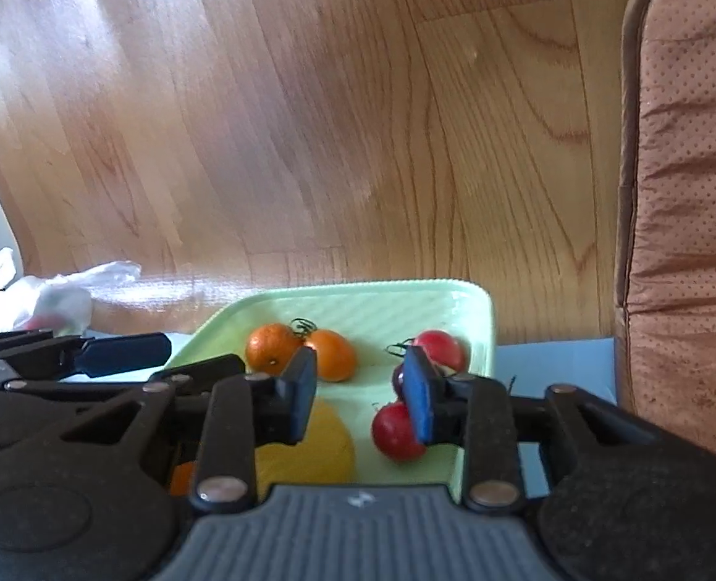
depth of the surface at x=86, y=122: 0.327 m
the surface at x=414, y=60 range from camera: 0.215 m
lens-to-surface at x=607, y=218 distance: 0.225 m
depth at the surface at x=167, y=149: 0.310 m
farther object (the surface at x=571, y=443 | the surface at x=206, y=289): The surface at x=206, y=289
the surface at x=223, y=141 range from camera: 0.285 m
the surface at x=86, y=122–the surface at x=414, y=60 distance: 0.289 m
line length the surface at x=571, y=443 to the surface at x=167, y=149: 0.327 m
